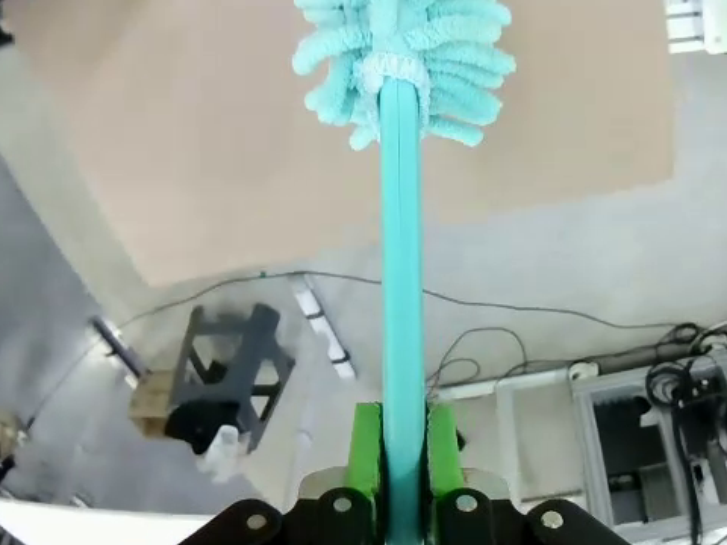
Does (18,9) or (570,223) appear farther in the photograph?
(570,223)

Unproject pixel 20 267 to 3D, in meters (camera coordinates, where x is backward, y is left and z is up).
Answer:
(-1.896, 1.367, 0.026)

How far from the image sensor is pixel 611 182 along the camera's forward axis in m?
0.49

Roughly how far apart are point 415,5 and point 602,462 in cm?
176.2

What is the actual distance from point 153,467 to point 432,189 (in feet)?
9.03

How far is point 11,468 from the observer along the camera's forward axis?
2.82m

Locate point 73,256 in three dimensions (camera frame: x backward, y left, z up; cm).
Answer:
(-186.4, 108.6, 6.2)

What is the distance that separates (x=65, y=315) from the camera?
203.6 centimetres

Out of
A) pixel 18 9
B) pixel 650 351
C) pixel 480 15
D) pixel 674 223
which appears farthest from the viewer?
pixel 650 351

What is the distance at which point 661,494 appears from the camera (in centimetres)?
168.8

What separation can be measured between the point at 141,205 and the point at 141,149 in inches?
2.74

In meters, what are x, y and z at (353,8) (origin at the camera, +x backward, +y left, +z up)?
(-0.137, 0.003, 0.071)

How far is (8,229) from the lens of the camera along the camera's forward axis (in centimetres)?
178.0

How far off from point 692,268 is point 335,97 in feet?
5.76

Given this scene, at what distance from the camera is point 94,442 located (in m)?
2.66

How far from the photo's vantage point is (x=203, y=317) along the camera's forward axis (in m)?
1.96

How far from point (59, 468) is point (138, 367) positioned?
4.841ft

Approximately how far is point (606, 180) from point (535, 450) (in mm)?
1760

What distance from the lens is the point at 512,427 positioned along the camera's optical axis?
5.941ft

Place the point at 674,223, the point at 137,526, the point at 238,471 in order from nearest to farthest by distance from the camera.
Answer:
the point at 137,526 → the point at 674,223 → the point at 238,471

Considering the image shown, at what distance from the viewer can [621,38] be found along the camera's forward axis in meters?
0.40

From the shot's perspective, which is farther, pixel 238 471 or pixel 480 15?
pixel 238 471
